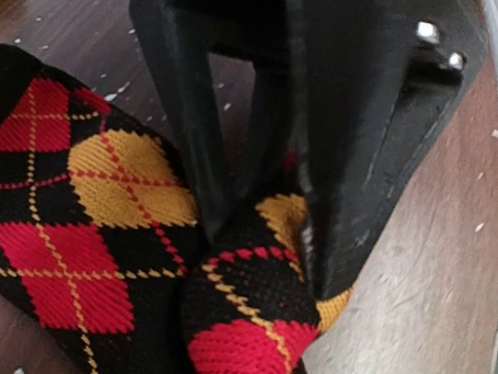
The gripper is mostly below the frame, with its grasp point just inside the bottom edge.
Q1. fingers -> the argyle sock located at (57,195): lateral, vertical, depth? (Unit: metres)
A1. Left 0.064 m, up 0.036 m and forward 0.029 m

